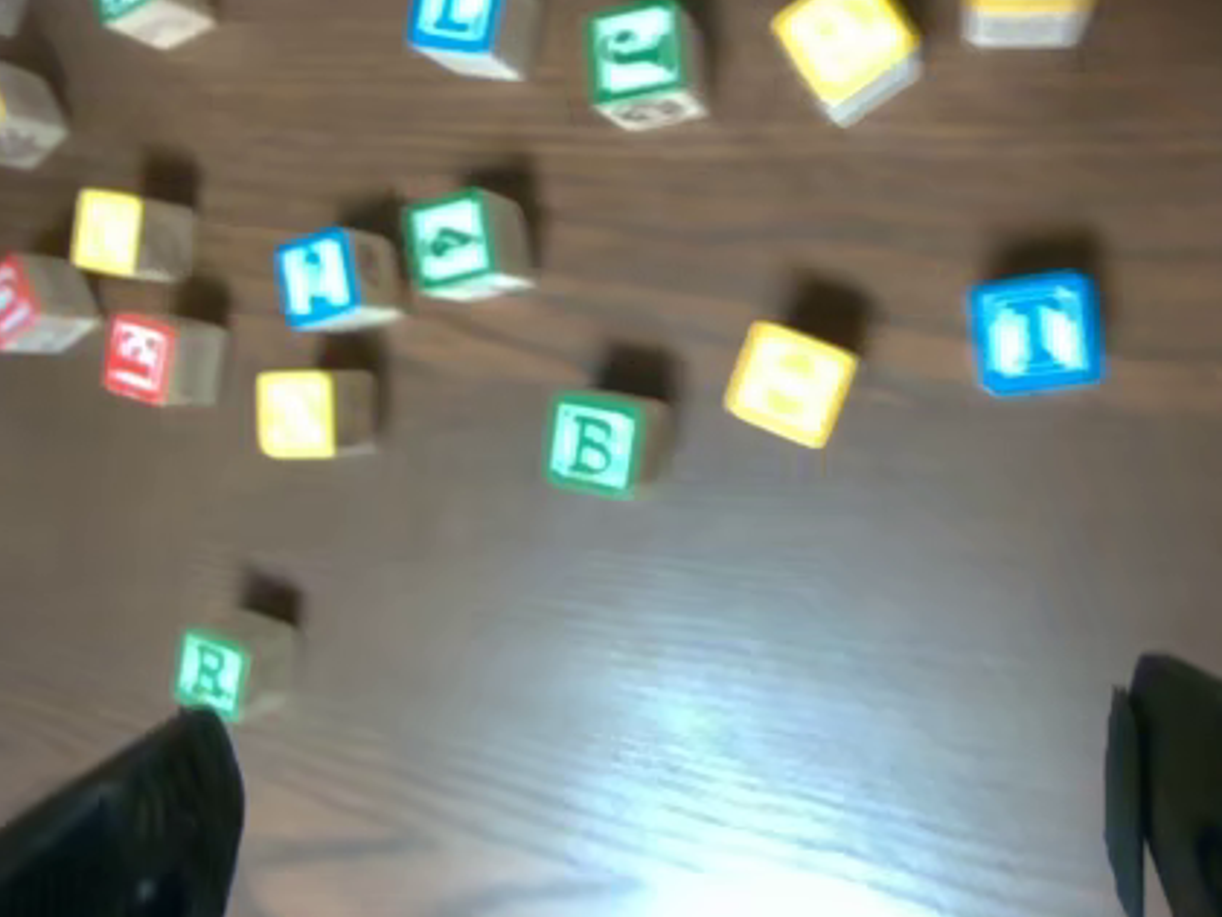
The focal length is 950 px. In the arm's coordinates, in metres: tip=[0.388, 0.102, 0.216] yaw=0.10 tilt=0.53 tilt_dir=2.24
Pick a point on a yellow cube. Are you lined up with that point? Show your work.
Yellow cube: at (789, 379)
Going straight down, the gripper lands at: (856, 532)
Offset right in the image ≈ -0.016 m
Offset up in the image ≈ 0.048 m
Image right, in the arm's axes = (cos(yaw), sin(yaw)) = (cos(0.10), sin(0.10)) = (0.995, 0.100)
Image up, in the arm's axes = (-sin(yaw), cos(yaw)) = (-0.100, 0.995)
Move = offset right × image right + offset up × image up = -0.016 × (0.995, 0.100) + 0.048 × (-0.100, 0.995) = (-0.021, 0.046) m
Target = tip + move = (0.388, 0.102) + (-0.021, 0.046) = (0.367, 0.148) m
Length of the move = √((-0.021)² + 0.046²) = 0.051 m
Lined up (within 0.02 m)? 0.051 ≥ 0.02, so no
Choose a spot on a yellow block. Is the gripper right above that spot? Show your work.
Yellow block: at (842, 27)
Going straight down, the gripper lands at: (856, 532)
Offset right in the image ≈ -0.001 m
Offset up in the image ≈ 0.150 m
Image right, in the arm's axes = (cos(yaw), sin(yaw)) = (cos(0.10), sin(0.10)) = (0.995, 0.100)
Image up, in the arm's axes = (-sin(yaw), cos(yaw)) = (-0.100, 0.995)
Move = offset right × image right + offset up × image up = -0.001 × (0.995, 0.100) + 0.150 × (-0.100, 0.995) = (-0.016, 0.149) m
Target = tip + move = (0.388, 0.102) + (-0.016, 0.149) = (0.372, 0.251) m
Length of the move = √((-0.016)² + 0.149²) = 0.150 m
Lined up (within 0.02 m)? 0.150 ≥ 0.02, so no
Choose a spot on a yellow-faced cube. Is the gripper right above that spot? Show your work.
Yellow-faced cube: at (312, 403)
Going straight down, the gripper lands at: (856, 532)
Offset right in the image ≈ -0.186 m
Offset up in the image ≈ 0.041 m
Image right, in the arm's axes = (cos(yaw), sin(yaw)) = (cos(0.10), sin(0.10)) = (0.995, 0.100)
Image up, in the arm's axes = (-sin(yaw), cos(yaw)) = (-0.100, 0.995)
Move = offset right × image right + offset up × image up = -0.186 × (0.995, 0.100) + 0.041 × (-0.100, 0.995) = (-0.189, 0.022) m
Target = tip + move = (0.388, 0.102) + (-0.189, 0.022) = (0.199, 0.124) m
Length of the move = √((-0.189)² + 0.022²) = 0.190 m
Lined up (within 0.02 m)? 0.190 ≥ 0.02, so no
